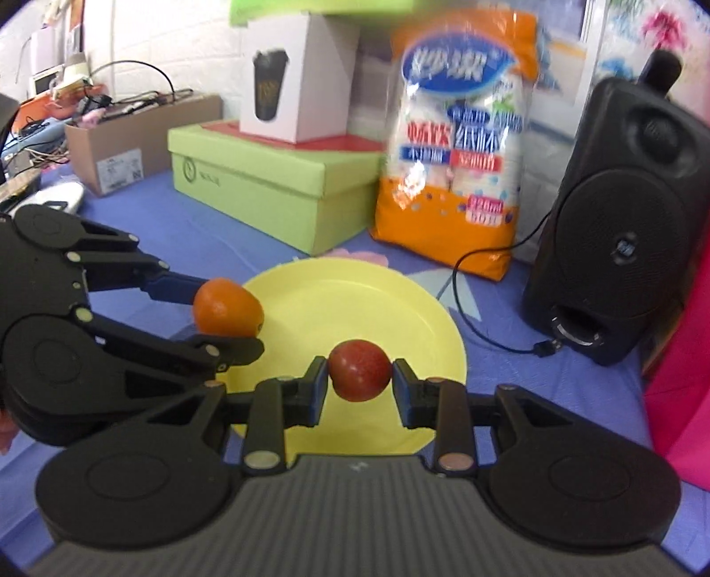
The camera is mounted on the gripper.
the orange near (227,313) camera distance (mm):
185
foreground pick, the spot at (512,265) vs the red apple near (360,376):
red apple near (360,376)
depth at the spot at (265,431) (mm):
67
